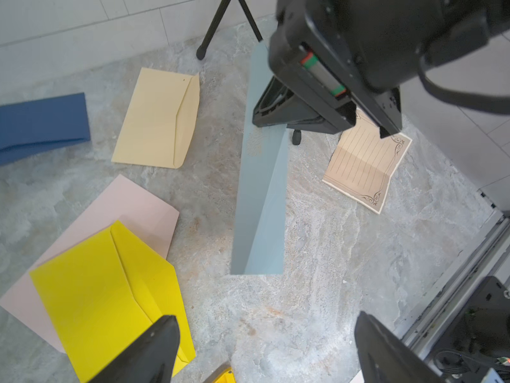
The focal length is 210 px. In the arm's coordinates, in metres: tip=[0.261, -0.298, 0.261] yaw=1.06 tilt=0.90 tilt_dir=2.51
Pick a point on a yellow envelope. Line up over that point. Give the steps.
Yellow envelope: pixel (103, 282)
Going straight down, the gripper lands at: (242, 310)
Offset right in the picture ~ -0.197 m
Offset up in the picture ~ 0.034 m
Picture right, in the arm's axes = (cos(yaw), sin(yaw)) = (cos(1.06), sin(1.06)) = (0.489, 0.872)
Picture up, in the arm's axes = (-sin(yaw), cos(yaw)) = (-0.872, 0.489)
Move = offset right * picture right + offset up * picture up = -0.197 * (0.489, 0.872) + 0.034 * (-0.872, 0.489) = (-0.126, -0.155) m
Goal = tip + move = (0.261, -0.298) + (-0.126, -0.155) = (0.135, -0.453) m
Length of the move = sqrt((-0.126)**2 + (-0.155)**2) = 0.200 m
Lined up to begin with (within 0.02 m)? 0.200 >= 0.02, so no
